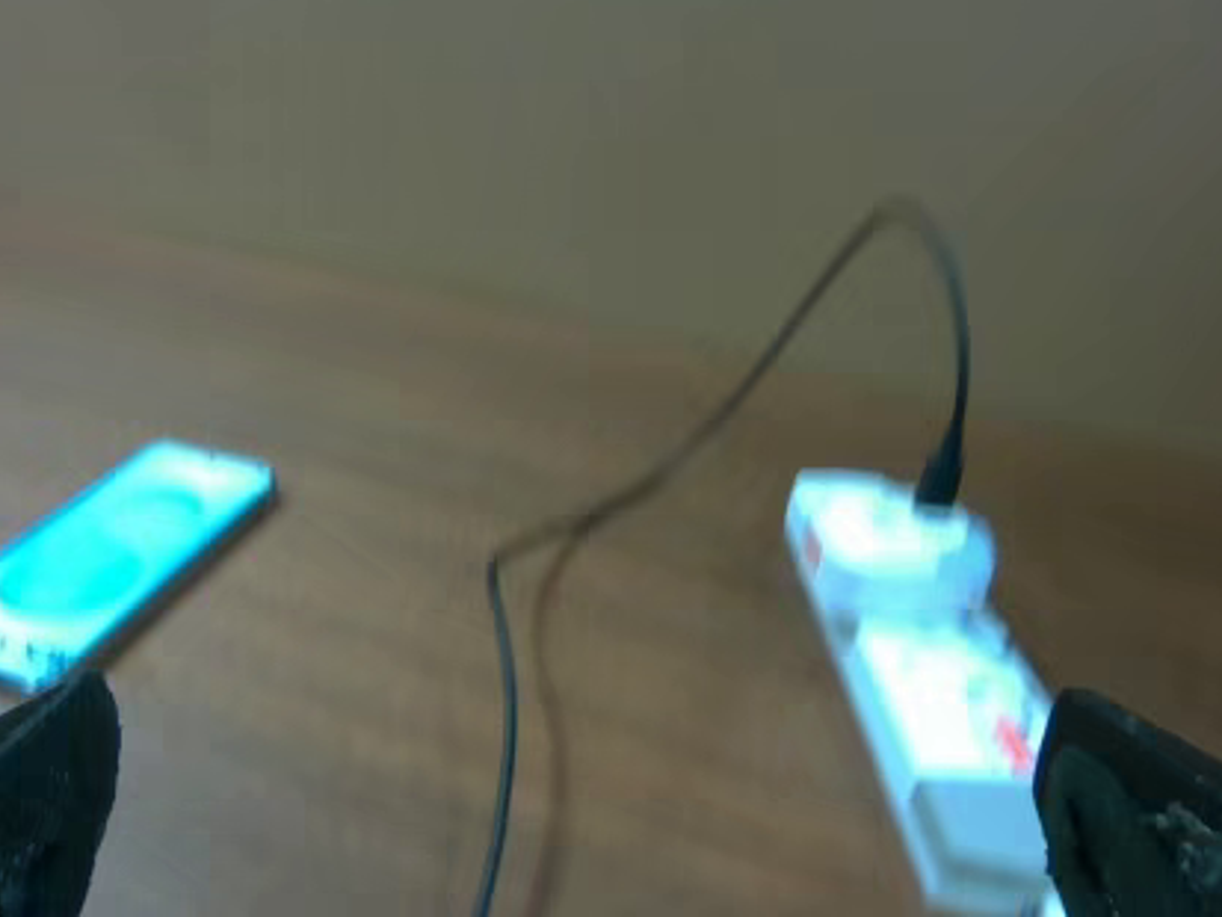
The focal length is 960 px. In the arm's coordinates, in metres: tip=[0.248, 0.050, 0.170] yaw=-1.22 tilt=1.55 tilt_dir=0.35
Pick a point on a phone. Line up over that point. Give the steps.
Phone: at (19, 622)
Going straight down, the gripper lands: below the picture
Gap right in the picture ~ -0.182 m
Gap up in the picture ~ 0.198 m
Picture right, in the arm's axes = (cos(yaw), sin(yaw)) = (cos(-1.22), sin(-1.22)) = (0.344, -0.939)
Picture up, in the arm's axes = (-sin(yaw), cos(yaw)) = (0.939, 0.344)
Move = gap right * picture right + gap up * picture up = -0.182 * (0.344, -0.939) + 0.198 * (0.939, 0.344) = (0.123, 0.239) m
New position = tip + move = (0.248, 0.050) + (0.123, 0.239) = (0.371, 0.289) m
Distance to move = sqrt(0.123**2 + 0.239**2) = 0.269 m
Lined up before moving (within 0.02 m)? 0.269 >= 0.02, so no
